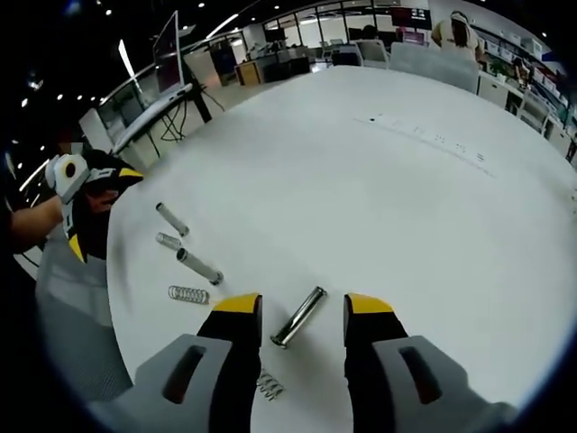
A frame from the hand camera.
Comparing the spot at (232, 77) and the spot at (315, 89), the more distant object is the spot at (232, 77).
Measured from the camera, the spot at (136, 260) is 222 millimeters away.
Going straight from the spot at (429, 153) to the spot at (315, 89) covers 434 millimeters.
